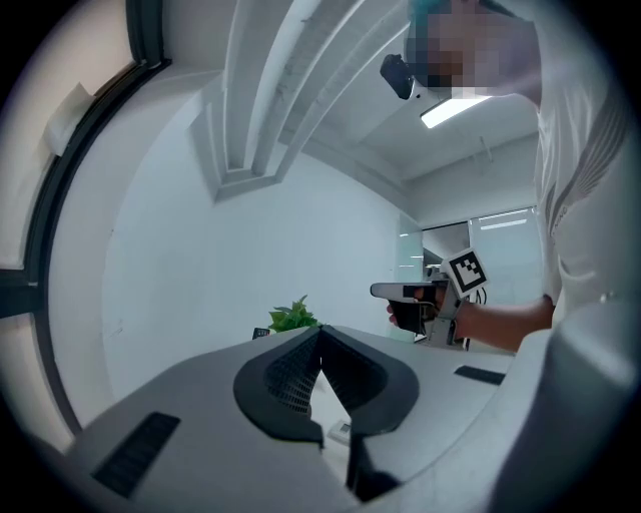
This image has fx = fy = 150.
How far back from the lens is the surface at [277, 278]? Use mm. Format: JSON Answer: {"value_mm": 1316}
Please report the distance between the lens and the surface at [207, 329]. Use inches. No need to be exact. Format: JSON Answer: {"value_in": 38}
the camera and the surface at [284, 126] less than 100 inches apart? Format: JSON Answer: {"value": true}
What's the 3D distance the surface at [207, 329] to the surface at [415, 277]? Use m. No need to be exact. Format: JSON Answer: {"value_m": 3.01}
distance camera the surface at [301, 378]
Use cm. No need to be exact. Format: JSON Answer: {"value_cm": 8}
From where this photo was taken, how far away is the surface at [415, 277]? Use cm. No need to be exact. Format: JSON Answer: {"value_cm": 247}
